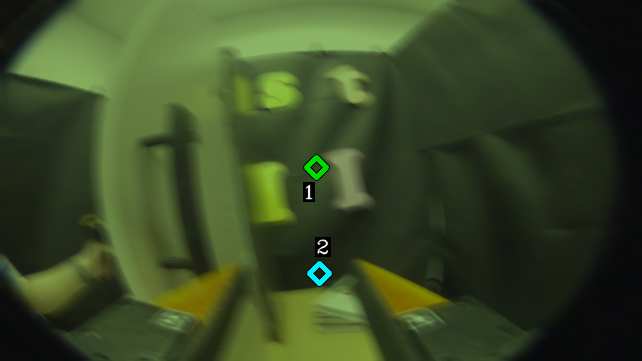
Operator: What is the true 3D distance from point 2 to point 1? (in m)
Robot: 0.483 m.
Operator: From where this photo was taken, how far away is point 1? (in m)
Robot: 0.814 m.
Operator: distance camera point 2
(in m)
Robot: 0.783 m.
